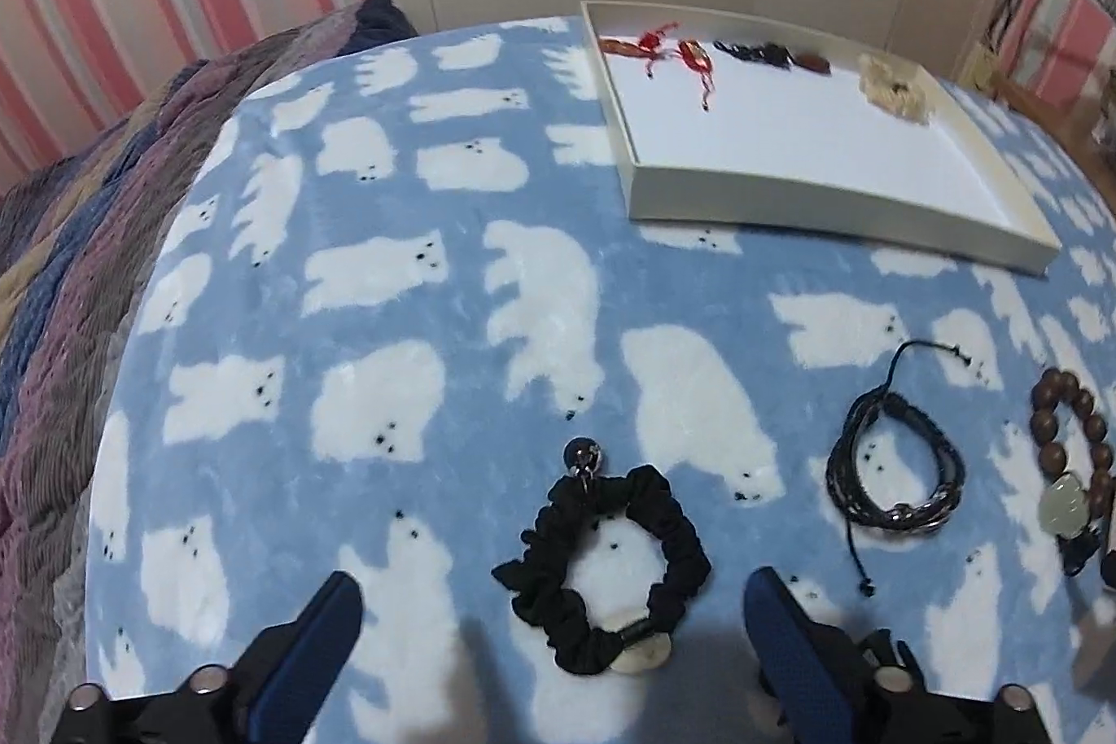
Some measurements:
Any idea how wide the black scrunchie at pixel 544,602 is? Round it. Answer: 6 cm
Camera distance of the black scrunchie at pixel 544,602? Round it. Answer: 15 cm
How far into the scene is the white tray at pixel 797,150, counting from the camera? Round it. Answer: 25 cm
